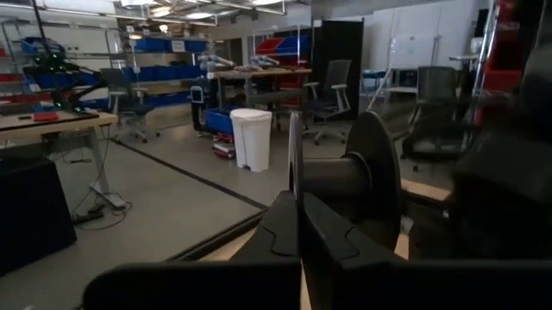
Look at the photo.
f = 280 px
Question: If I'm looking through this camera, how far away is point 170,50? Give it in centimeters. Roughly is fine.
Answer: I'd say 512 cm.

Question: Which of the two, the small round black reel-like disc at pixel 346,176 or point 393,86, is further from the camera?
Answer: Point 393,86 is the farther one.

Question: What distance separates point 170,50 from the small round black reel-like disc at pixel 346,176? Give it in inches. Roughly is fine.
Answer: Close to 226 in.

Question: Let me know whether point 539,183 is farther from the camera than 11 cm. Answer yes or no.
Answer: yes

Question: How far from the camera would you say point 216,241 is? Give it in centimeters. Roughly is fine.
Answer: That's 51 cm.

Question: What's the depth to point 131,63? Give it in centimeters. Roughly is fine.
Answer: About 496 cm.

